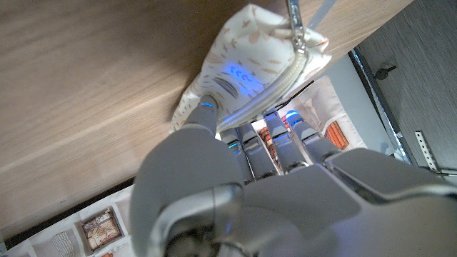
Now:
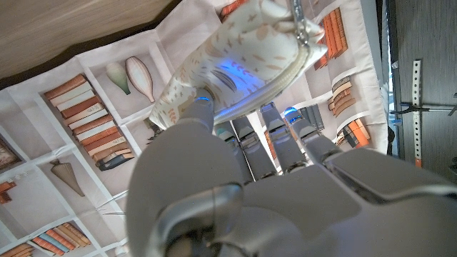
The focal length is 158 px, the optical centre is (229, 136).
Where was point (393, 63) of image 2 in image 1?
[397, 133]
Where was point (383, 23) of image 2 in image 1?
[377, 104]
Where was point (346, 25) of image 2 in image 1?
[344, 130]
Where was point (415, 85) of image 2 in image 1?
[425, 152]
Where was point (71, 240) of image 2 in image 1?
out of view
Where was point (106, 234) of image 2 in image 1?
out of view
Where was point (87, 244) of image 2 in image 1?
out of view
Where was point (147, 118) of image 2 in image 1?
hidden
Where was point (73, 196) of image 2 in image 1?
out of view
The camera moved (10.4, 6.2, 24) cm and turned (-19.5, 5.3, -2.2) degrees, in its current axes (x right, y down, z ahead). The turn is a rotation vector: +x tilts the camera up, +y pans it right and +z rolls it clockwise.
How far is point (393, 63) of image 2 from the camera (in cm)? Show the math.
Same point in image 1: (397, 133)
Lens distortion: small, but non-square pixels can throw off triangulation
Estimated depth ≈ 129.4 cm
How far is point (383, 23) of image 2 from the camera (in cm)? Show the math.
Same point in image 1: (377, 104)
Lens distortion: small, but non-square pixels can throw off triangulation
Estimated depth ≈ 125.1 cm
